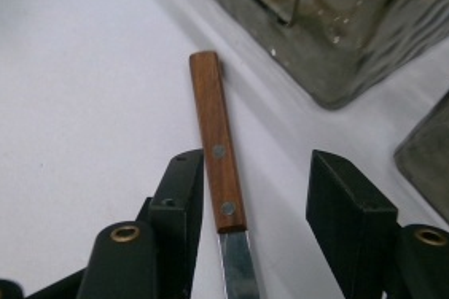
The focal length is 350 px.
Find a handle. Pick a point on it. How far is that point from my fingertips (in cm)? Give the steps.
Where the fingertips would meet: pixel (249, 171), depth ≈ 11.2 cm
Handle: pixel (204, 66), depth ≈ 18.2 cm
Forward = object depth - fingertip depth = 18.2 - 11.2 = 7.0 cm
Right of the fingertips ≈ -1.8 cm
Down from the fingertips ≈ -5.1 cm
Total distance = sqrt(forward^2 + right^2 + down^2) = sqrt(7.0^2 + (-1.8)^2 + (-5.1)^2) = 8.8 cm
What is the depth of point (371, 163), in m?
0.161
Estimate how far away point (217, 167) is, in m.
0.158
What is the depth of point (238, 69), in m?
0.190
